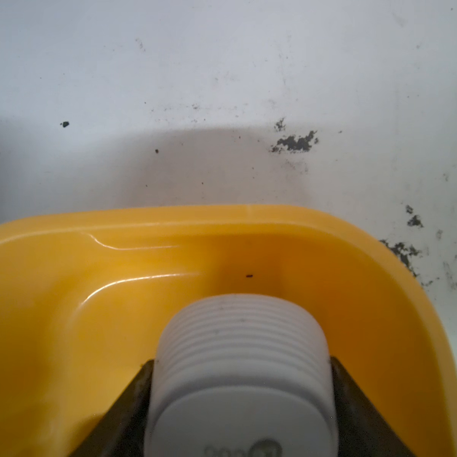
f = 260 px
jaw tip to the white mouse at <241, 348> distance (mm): 33
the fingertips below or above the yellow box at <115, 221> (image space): below
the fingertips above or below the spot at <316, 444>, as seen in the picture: above
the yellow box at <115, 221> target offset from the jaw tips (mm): left by 38, then up by 54, then forward by 7
